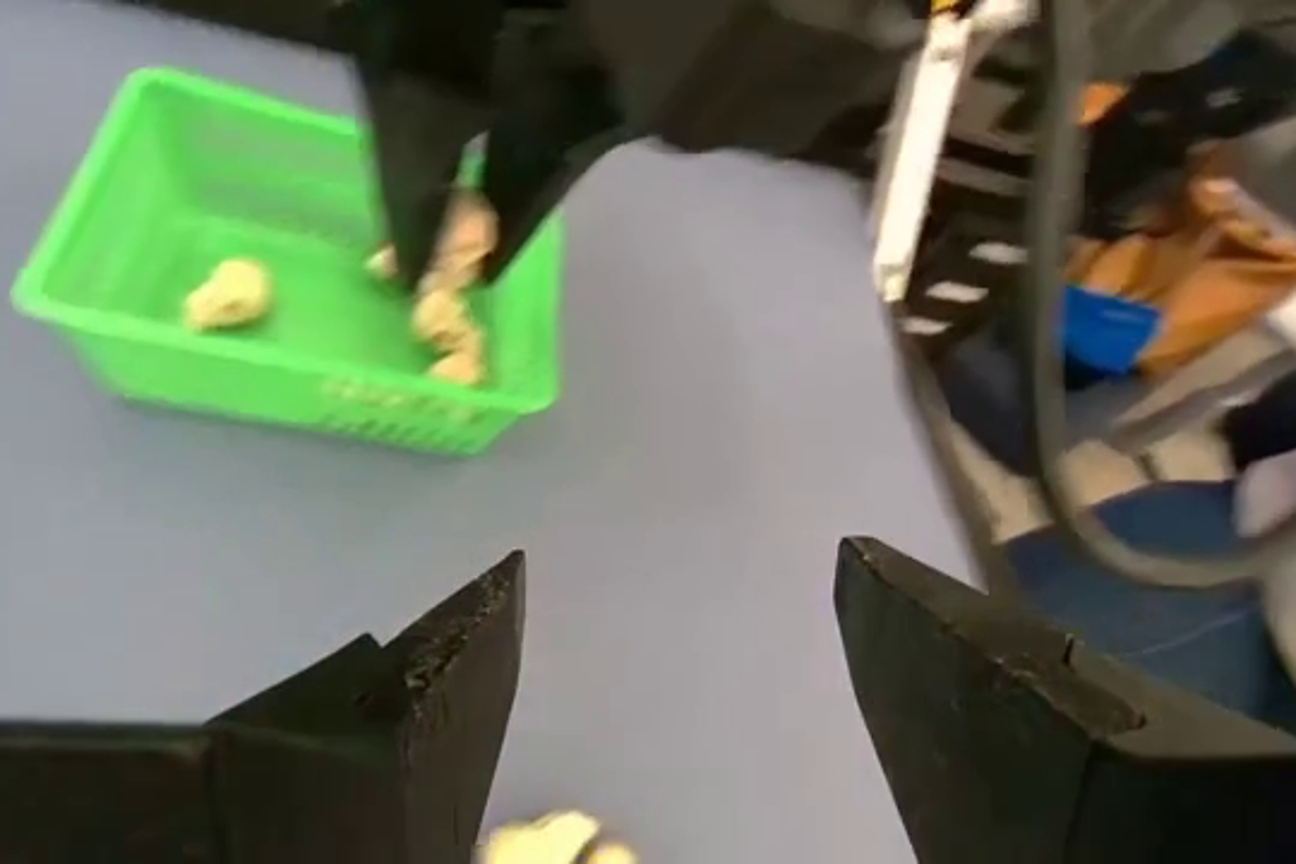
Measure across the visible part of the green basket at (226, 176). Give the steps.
Real size ≈ 15.3 cm
Opposite edges: (58, 208), (556, 345)
Size in pixels = sqrt((556 - 58)^2 + (345 - 208)^2) = 517 px
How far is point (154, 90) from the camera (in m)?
0.265
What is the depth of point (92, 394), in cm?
25.7
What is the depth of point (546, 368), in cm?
25.7
